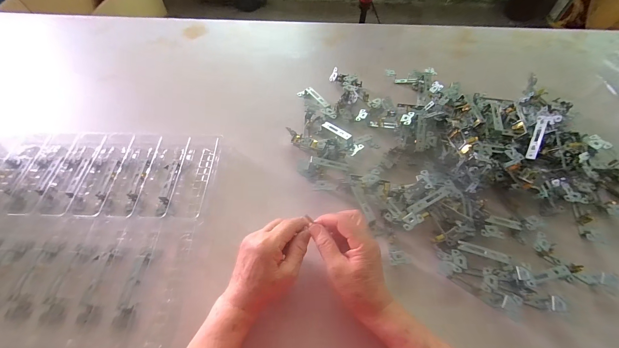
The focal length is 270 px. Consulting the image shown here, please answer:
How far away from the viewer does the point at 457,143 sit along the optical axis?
479mm

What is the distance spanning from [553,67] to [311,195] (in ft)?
2.307

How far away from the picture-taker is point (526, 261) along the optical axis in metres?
0.398

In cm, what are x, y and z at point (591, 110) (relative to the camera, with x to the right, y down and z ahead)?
(65.4, -14.7, 63.4)

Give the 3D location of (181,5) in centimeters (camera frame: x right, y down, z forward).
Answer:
(-99.5, -131.0, 212.5)

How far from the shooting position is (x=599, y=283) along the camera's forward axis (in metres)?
0.381

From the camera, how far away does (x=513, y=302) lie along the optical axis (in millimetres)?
362

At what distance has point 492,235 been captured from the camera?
1.324 feet

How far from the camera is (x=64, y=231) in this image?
433 millimetres

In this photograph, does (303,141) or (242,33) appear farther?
(242,33)

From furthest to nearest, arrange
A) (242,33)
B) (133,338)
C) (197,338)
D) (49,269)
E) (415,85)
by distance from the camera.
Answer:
1. (242,33)
2. (415,85)
3. (49,269)
4. (133,338)
5. (197,338)

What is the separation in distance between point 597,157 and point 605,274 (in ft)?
0.696

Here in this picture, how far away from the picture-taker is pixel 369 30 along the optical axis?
2.289 feet

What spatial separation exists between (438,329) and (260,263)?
26.6 centimetres

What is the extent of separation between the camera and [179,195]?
467 mm

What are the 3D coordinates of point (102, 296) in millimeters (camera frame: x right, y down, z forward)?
(-283, 168, 374)

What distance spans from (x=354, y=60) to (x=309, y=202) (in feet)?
1.245

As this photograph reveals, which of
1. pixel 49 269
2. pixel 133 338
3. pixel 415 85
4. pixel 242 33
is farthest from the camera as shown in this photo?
pixel 242 33

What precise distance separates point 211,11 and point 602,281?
2.407 meters

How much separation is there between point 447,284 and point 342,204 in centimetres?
19.3

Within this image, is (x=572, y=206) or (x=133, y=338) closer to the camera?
(x=133, y=338)

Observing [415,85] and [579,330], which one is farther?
[415,85]

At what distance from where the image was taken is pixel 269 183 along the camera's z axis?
499 millimetres
